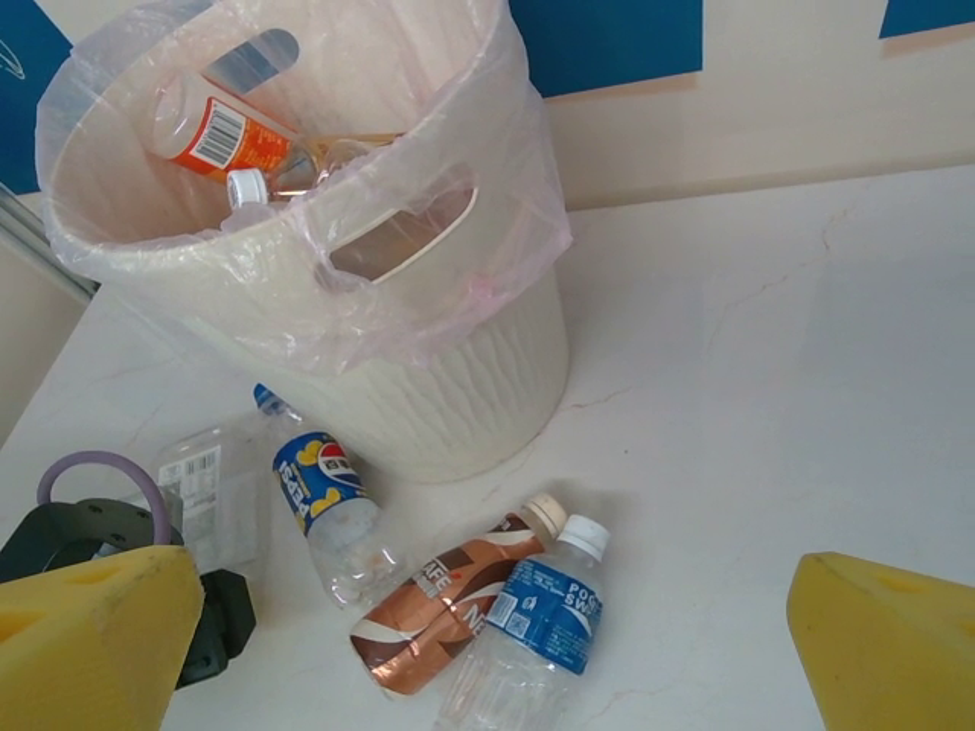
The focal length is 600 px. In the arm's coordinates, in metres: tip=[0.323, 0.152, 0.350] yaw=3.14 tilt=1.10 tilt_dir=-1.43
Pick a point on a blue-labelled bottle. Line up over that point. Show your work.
Blue-labelled bottle: at (541, 617)
Spot straight below the gripper: below the picture
Offset right in the picture ≈ -0.047 m
Offset up in the picture ≈ 0.056 m
Picture right, in the arm's axes = (cos(yaw), sin(yaw)) = (cos(3.14), sin(3.14)) = (-1.000, 0.002)
Picture up, in the arm's axes = (-sin(yaw), cos(yaw)) = (-0.002, -1.000)
Move = offset right × picture right + offset up × picture up = -0.047 × (-1.000, 0.002) + 0.056 × (-0.002, -1.000) = (0.047, -0.056) m
Target = tip + move = (0.323, 0.152) + (0.047, -0.056) = (0.370, 0.096) m
Length of the move = √(0.047² + (-0.056)²) = 0.073 m
Already lined up (within 0.02 m)? 0.073 ≥ 0.02, so no
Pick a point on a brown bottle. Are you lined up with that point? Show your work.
Brown bottle: at (442, 587)
Spot straight below the gripper: below the picture
Offset right in the picture ≈ -0.112 m
Offset up in the picture ≈ 0.079 m
Picture right, in the arm's axes = (cos(yaw), sin(yaw)) = (cos(3.14), sin(3.14)) = (-1.000, 0.002)
Picture up, in the arm's axes = (-sin(yaw), cos(yaw)) = (-0.002, -1.000)
Move = offset right × picture right + offset up × picture up = -0.112 × (-1.000, 0.002) + 0.079 × (-0.002, -1.000) = (0.112, -0.079) m
Target = tip + move = (0.323, 0.152) + (0.112, -0.079) = (0.435, 0.073) m
Length of the move = √(0.112² + (-0.079)²) = 0.137 m
Lined up (within 0.02 m)? 0.137 ≥ 0.02, so no
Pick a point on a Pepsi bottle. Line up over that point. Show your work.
Pepsi bottle: at (320, 495)
Spot straight below the gripper: below the picture
Offset right in the picture ≈ -0.211 m
Offset up in the picture ≈ 0.151 m
Picture right, in the arm's axes = (cos(yaw), sin(yaw)) = (cos(3.14), sin(3.14)) = (-1.000, 0.002)
Picture up, in the arm's axes = (-sin(yaw), cos(yaw)) = (-0.002, -1.000)
Move = offset right × picture right + offset up × picture up = -0.211 × (-1.000, 0.002) + 0.151 × (-0.002, -1.000) = (0.211, -0.151) m
Target = tip + move = (0.323, 0.152) + (0.211, -0.151) = (0.534, 0.001) m
Length of the move = √(0.211² + (-0.151)²) = 0.259 m
Already lined up (within 0.02 m)? 0.259 ≥ 0.02, so no
